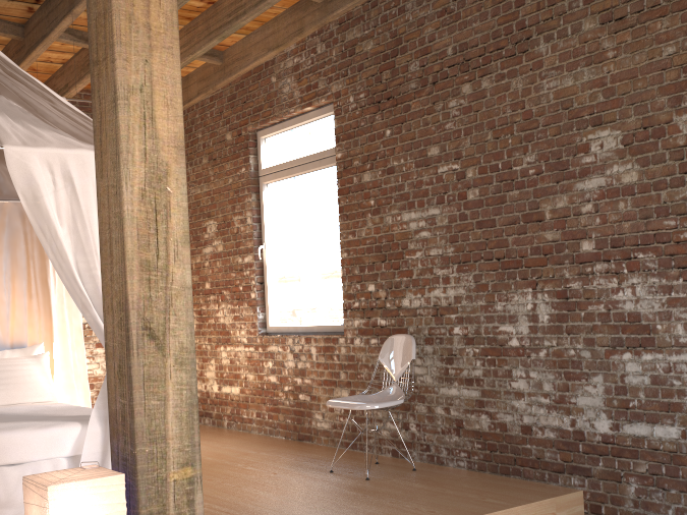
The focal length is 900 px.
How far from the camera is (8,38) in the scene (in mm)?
7423

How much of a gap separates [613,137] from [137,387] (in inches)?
112

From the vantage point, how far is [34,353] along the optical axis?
280 inches

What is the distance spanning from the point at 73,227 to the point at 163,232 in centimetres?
175

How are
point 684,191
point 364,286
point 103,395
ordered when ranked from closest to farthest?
1. point 684,191
2. point 103,395
3. point 364,286

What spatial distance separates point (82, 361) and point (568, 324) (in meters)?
3.63

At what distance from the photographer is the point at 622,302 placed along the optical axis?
189 inches

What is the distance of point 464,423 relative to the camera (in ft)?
19.0

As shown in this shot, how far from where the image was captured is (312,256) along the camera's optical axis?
7344 mm

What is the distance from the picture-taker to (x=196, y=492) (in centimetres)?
366

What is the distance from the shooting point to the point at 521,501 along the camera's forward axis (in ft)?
15.8

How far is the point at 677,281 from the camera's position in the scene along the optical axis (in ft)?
14.9

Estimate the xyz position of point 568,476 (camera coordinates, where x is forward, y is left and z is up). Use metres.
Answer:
(5.09, -1.30, -1.26)

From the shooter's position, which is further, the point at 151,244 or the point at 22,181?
the point at 22,181

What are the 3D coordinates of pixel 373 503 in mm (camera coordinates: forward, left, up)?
(4935, -171, -1373)

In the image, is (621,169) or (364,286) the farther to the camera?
(364,286)

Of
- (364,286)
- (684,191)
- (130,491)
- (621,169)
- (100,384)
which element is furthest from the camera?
(100,384)

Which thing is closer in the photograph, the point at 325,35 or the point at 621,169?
the point at 621,169

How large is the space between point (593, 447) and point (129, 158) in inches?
118

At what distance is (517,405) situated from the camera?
5.41 m

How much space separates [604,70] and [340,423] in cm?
333

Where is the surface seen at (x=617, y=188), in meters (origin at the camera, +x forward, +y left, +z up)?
(4.84, -1.45, 0.36)

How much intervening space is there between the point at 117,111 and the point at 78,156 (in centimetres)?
173
